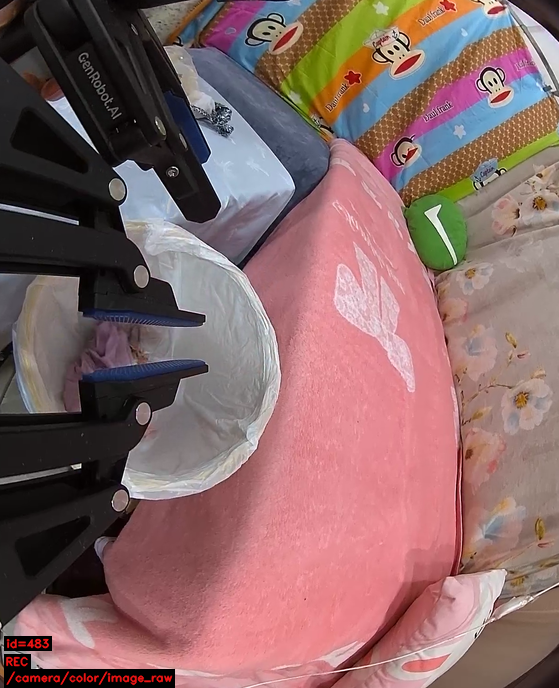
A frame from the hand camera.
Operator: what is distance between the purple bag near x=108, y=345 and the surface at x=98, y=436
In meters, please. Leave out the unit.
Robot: 0.330
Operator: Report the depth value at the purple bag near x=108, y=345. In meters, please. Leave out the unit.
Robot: 0.331
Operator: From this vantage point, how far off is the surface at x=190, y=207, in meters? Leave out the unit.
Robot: 0.115
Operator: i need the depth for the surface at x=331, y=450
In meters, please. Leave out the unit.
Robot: 0.291
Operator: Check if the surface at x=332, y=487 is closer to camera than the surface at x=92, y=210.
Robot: No
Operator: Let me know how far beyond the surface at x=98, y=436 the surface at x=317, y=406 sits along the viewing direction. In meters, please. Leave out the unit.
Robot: 0.239
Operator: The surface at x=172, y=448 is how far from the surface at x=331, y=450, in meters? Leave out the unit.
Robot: 0.180
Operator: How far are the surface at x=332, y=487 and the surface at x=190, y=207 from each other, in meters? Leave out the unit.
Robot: 0.286
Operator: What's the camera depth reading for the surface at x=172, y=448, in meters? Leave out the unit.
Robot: 0.294
